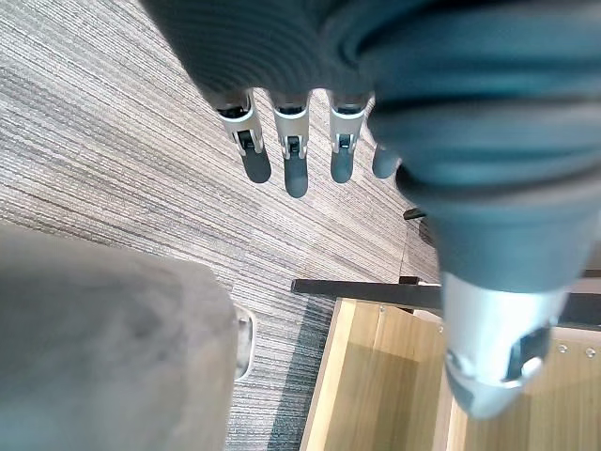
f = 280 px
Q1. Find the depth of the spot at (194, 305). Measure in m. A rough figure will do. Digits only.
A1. 0.12

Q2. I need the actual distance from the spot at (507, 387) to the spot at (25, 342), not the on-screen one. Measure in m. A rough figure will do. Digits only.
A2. 0.12

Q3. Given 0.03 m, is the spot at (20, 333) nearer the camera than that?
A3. No.

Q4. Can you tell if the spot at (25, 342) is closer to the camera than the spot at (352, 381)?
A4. Yes.

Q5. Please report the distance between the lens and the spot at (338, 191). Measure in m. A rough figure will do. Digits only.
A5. 0.57

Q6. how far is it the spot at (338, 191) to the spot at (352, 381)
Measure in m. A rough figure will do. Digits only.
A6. 0.34

